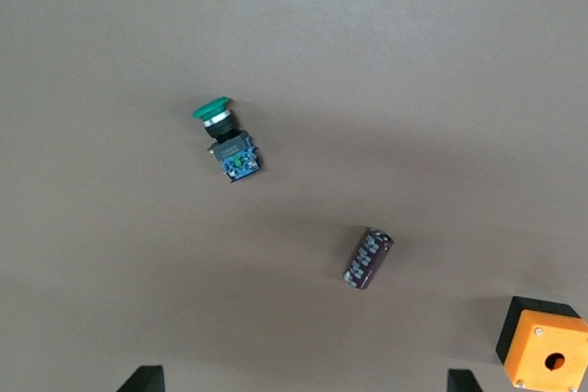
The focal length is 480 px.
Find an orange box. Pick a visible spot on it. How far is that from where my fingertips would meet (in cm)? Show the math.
Where the fingertips would meet: at (310, 381), depth ≈ 16.4 cm
Orange box: at (547, 344), depth ≈ 49.5 cm
Forward = object depth − fingertip depth = 49.5 − 16.4 = 33.1 cm
Right of the fingertips ≈ 22.3 cm
Down from the fingertips ≈ 8.3 cm
Straight-line distance = √(forward² + right² + down²) = √(33.1² + 22.3² + 8.3²) = 40.8 cm
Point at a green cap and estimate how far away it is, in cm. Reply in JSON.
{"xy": [213, 107], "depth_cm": 45.8}
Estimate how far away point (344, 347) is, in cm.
56.8
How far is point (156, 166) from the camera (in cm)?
50.2
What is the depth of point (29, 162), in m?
0.500
